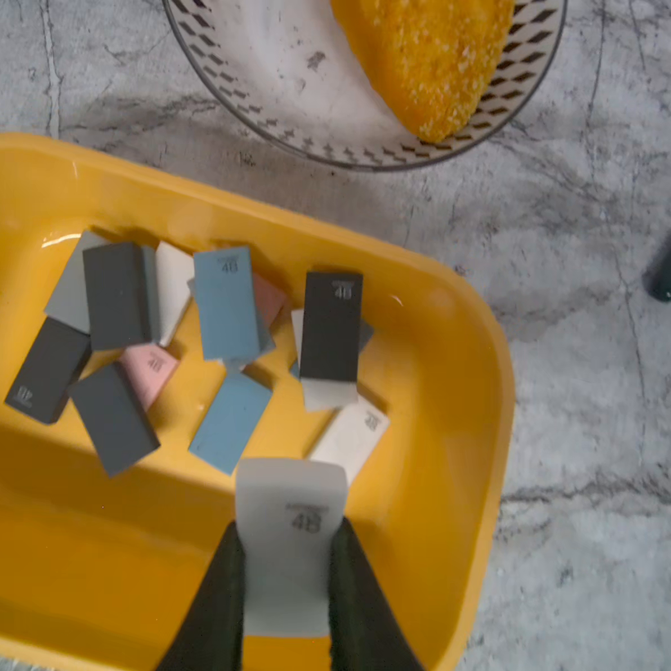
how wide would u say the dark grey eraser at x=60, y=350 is Looks like 2.6 cm.
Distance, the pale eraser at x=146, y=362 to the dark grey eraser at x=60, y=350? It comes to 4.3 cm.
